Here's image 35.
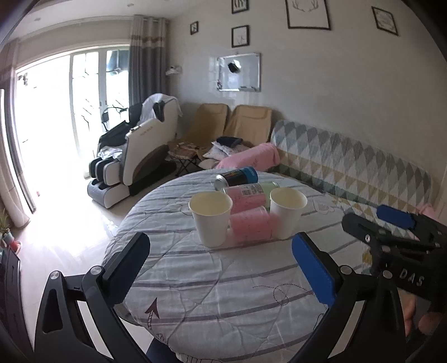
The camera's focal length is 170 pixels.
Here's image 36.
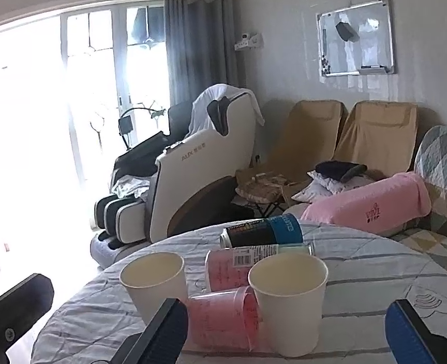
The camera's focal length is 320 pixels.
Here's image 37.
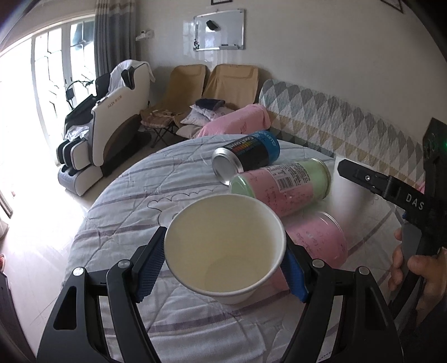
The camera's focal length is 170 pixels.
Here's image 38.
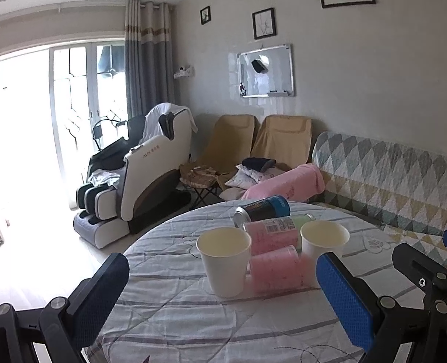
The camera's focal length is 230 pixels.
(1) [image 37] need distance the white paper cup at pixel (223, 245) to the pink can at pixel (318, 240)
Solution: 79 millimeters
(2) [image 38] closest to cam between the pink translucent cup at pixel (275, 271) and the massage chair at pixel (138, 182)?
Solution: the pink translucent cup
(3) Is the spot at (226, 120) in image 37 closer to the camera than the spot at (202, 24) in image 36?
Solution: yep
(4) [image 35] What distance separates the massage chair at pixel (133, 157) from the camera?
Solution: 1501 millimeters
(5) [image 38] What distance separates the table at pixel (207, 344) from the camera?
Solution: 212 millimeters
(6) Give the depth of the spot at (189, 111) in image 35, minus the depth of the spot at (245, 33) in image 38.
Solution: 528 millimeters
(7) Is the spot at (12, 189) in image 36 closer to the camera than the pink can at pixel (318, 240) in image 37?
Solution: nope
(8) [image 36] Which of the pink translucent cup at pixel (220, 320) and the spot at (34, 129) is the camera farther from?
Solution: the spot at (34, 129)
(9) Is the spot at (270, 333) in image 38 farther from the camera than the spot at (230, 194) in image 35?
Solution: nope
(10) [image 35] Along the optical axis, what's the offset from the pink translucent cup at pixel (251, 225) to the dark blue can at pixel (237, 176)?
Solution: 147 millimeters
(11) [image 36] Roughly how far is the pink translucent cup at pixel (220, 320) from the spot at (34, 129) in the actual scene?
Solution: 2770 millimeters
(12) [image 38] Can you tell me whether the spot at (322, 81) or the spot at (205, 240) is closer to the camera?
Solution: the spot at (205, 240)
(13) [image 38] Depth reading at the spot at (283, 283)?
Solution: 272 millimeters
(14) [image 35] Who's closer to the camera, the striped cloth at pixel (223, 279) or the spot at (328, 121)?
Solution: the striped cloth at pixel (223, 279)
